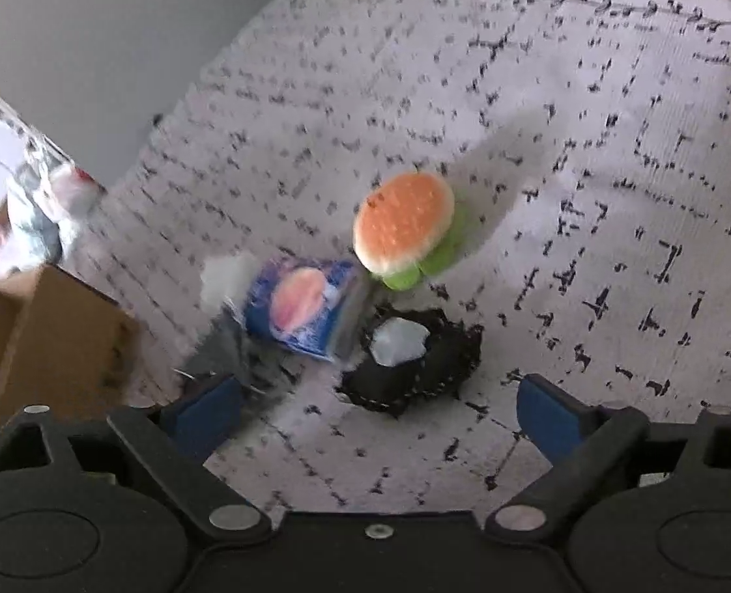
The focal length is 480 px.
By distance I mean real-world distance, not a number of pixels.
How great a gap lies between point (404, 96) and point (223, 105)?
0.655 feet

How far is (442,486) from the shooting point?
181 mm

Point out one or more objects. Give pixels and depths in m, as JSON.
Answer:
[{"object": "black plush", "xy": [411, 365], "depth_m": 0.200}, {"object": "burger plush", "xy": [404, 222], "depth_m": 0.225}]

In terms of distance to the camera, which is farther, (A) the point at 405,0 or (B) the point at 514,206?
(A) the point at 405,0

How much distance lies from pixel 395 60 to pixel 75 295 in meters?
0.281

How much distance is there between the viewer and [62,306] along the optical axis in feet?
0.920

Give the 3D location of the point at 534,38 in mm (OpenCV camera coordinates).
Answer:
(111, -168, 273)

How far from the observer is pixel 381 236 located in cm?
22.9

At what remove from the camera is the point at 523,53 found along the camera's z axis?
272 mm

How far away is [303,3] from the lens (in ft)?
1.434

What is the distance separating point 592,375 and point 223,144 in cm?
34.2

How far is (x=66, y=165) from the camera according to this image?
1.208 m

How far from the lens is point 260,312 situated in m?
0.259

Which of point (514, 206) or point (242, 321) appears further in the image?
point (242, 321)

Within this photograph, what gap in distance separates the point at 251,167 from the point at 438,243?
0.195 metres

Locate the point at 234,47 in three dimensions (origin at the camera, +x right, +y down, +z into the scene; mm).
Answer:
(-143, -265, 463)

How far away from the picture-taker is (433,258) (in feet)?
0.744

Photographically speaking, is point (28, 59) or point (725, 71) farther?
point (28, 59)
